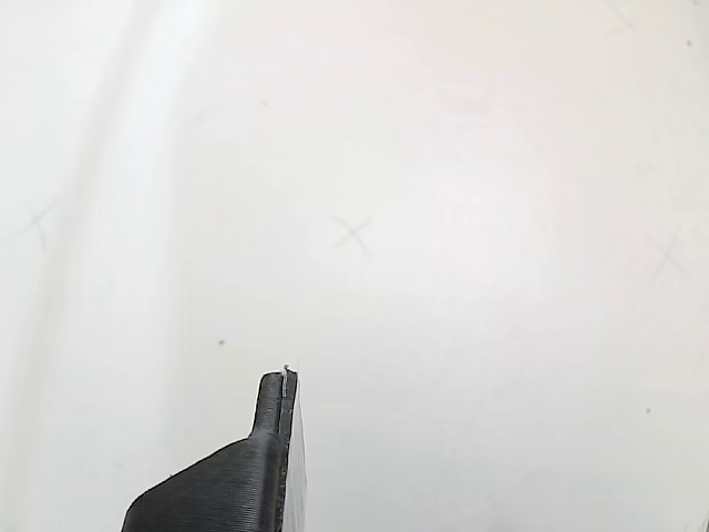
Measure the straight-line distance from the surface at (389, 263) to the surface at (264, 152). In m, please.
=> 0.056 metres.
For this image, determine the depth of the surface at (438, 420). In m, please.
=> 0.215 metres.
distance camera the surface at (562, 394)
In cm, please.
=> 22.0 centimetres.
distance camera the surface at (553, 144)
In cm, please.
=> 25.5 centimetres.
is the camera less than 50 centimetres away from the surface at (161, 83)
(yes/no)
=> Yes.
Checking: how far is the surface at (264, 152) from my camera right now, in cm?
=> 24.5 centimetres.
